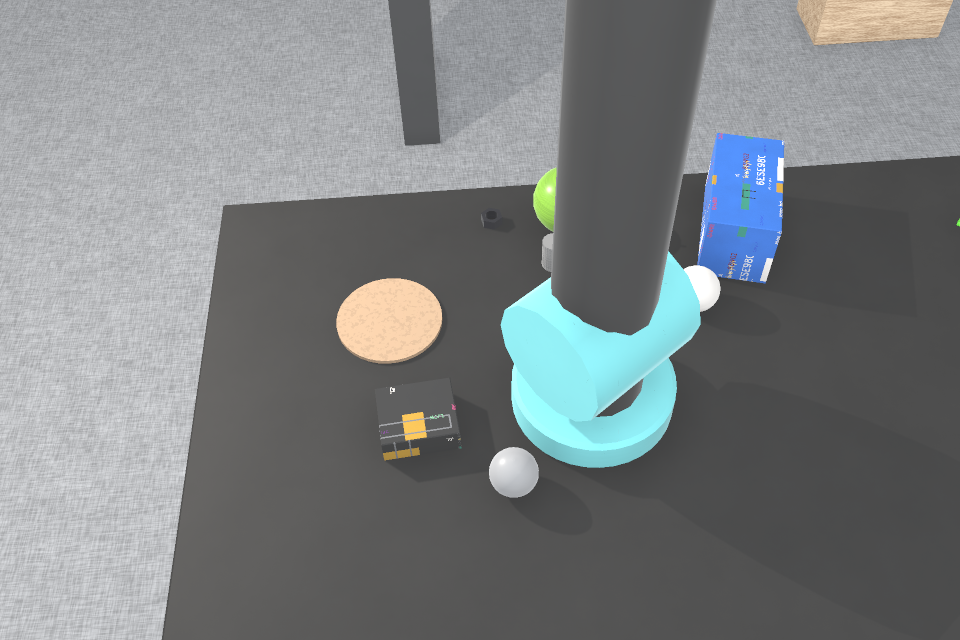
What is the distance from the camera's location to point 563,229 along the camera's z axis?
2.068ft

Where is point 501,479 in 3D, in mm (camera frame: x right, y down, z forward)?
(17, 125, 741)

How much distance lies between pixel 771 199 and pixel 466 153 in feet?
4.746

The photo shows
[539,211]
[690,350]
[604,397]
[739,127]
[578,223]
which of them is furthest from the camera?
[739,127]

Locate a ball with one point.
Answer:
[513, 472]

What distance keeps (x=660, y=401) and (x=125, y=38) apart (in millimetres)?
2278

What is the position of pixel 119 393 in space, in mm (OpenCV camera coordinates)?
(-703, 143, 1848)

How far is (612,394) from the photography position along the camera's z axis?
697 millimetres

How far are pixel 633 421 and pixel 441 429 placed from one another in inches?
6.16

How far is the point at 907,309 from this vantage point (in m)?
0.876

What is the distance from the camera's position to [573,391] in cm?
70.9

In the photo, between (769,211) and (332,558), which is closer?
(332,558)

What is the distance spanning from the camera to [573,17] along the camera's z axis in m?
0.508

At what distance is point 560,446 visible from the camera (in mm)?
765

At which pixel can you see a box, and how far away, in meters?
[742,207], 0.863 meters

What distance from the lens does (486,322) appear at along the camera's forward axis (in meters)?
0.880

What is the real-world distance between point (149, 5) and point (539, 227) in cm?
214.4

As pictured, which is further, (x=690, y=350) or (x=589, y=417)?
(x=690, y=350)

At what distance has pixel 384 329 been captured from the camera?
87.3 cm
